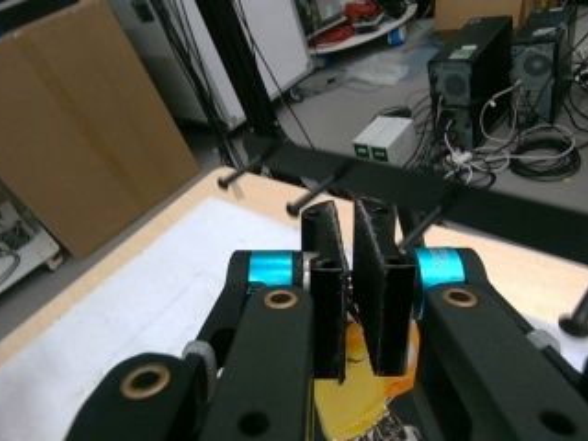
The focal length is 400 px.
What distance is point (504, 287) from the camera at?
approx. 0.4 metres
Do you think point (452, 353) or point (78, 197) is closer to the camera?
point (452, 353)
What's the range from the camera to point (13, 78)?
approx. 1.5 metres
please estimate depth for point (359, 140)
approx. 1.6 metres
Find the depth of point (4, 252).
approx. 1.9 metres
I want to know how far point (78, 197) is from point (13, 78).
approx. 0.5 metres
